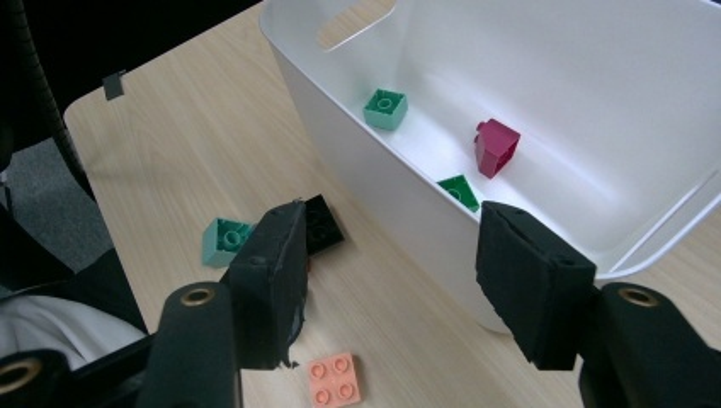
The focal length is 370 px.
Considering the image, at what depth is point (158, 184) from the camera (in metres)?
0.367

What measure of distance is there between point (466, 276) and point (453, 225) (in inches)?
2.14

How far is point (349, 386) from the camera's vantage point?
239mm

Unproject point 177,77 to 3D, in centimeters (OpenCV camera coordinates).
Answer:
(-22.2, -15.4, 44.7)

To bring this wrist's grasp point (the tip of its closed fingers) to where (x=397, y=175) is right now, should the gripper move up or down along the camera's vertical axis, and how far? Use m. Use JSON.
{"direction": "up", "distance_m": 0.020}

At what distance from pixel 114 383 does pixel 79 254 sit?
1247mm

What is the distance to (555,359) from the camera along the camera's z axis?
0.073m

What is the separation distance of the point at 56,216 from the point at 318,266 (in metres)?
1.206

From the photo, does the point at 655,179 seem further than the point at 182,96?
No

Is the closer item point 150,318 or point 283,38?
point 283,38

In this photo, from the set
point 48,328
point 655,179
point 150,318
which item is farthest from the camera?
point 48,328

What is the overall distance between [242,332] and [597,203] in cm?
30.9

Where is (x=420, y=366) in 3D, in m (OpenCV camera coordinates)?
(0.043, 0.114, 0.258)

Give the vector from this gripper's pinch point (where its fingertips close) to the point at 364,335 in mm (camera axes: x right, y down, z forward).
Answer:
(-5, 91, 161)

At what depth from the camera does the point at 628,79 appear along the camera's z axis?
24.4cm

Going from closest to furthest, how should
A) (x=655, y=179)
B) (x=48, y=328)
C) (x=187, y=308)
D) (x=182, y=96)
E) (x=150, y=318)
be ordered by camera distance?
(x=187, y=308) → (x=655, y=179) → (x=150, y=318) → (x=48, y=328) → (x=182, y=96)

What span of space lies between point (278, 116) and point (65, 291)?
296 millimetres

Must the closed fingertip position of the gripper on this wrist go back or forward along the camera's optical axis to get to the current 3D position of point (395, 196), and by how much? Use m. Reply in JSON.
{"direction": "forward", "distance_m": 0.102}

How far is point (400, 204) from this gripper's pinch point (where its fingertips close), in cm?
10.5

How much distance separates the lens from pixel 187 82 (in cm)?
44.0

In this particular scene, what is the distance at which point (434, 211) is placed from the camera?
176mm

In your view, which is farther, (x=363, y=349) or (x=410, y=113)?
(x=410, y=113)

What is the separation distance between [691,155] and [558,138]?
0.326 ft

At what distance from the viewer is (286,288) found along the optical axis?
8.1 cm

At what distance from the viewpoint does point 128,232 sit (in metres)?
0.343

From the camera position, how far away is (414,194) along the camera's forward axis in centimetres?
18.4

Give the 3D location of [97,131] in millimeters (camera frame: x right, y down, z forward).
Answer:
(-297, -82, 416)
